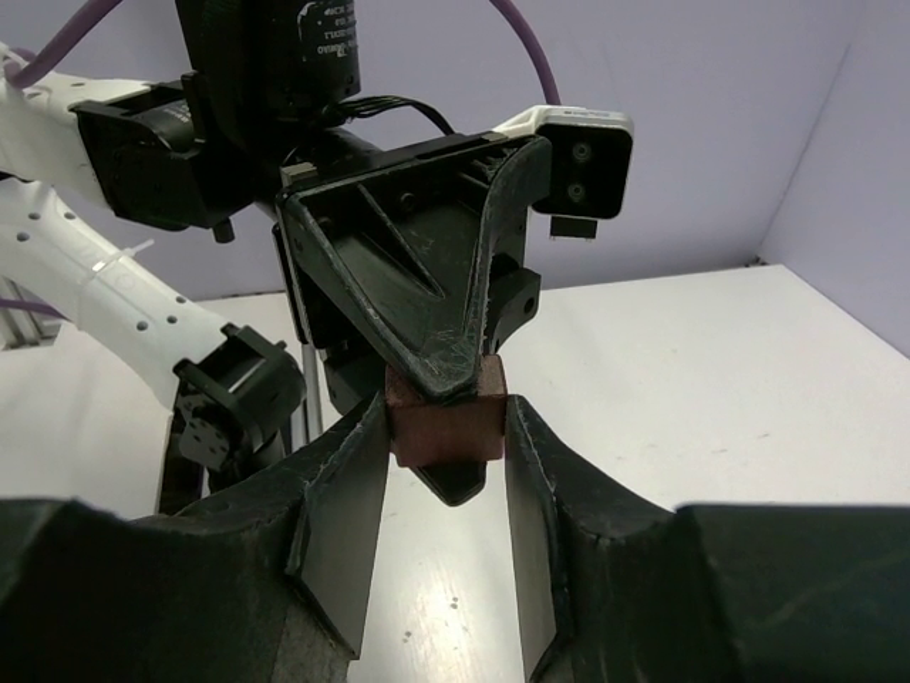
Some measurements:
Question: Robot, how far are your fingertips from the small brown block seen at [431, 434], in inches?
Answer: 0.4 in

